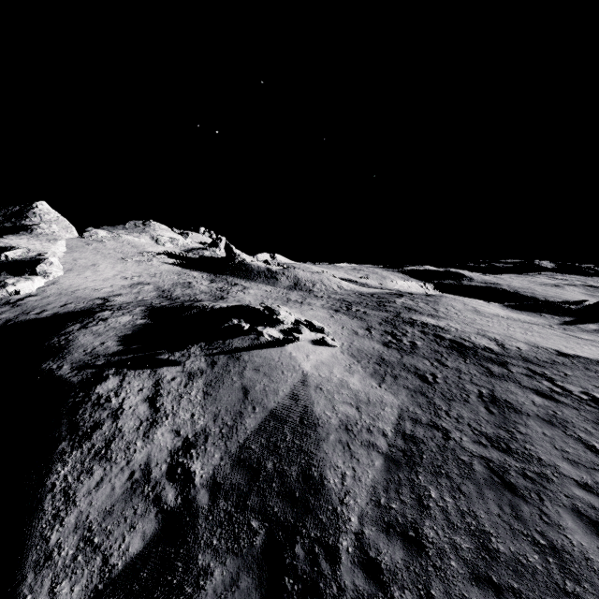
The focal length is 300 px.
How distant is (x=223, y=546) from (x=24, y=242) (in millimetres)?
47041

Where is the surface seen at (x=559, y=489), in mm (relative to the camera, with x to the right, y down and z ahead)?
(6335, 4645, 7305)

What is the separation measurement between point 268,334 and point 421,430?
23.4ft

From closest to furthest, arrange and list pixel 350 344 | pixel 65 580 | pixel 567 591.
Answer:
pixel 567 591 < pixel 65 580 < pixel 350 344

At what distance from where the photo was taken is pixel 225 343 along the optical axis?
583 inches

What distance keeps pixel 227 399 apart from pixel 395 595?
7.31 m

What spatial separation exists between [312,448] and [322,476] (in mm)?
990

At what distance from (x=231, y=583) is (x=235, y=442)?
378 centimetres

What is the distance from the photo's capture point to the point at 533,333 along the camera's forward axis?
861 inches

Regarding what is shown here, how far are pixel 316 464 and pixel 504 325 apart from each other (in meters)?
22.5

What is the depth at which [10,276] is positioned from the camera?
28125 millimetres

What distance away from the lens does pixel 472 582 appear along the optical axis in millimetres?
5461

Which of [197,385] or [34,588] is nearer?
[34,588]

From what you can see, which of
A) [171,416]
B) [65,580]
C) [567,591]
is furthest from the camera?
[171,416]

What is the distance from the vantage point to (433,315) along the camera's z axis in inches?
985

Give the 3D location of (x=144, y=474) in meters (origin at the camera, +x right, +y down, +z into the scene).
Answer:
(-4.05, 4.58, 7.82)

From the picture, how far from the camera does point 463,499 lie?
7125 millimetres

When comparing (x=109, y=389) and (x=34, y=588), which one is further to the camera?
(x=109, y=389)

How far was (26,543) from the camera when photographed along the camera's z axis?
6.16 m

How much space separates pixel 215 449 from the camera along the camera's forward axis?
8898 mm

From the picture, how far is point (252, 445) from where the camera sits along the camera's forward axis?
9031 mm

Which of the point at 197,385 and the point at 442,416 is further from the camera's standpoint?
the point at 197,385

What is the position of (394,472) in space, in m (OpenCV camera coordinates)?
(2.56, 4.65, 8.06)
